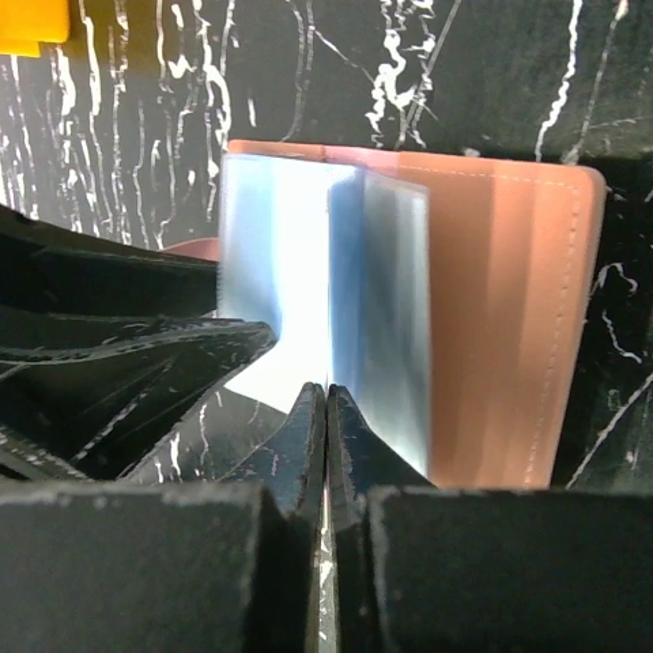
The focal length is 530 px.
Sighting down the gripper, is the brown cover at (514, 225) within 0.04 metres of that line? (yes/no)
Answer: No
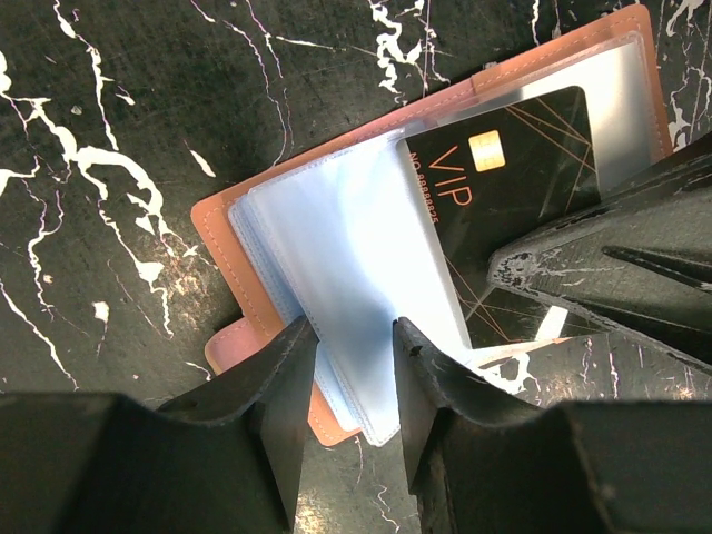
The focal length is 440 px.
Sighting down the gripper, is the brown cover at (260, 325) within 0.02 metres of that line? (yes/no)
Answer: No
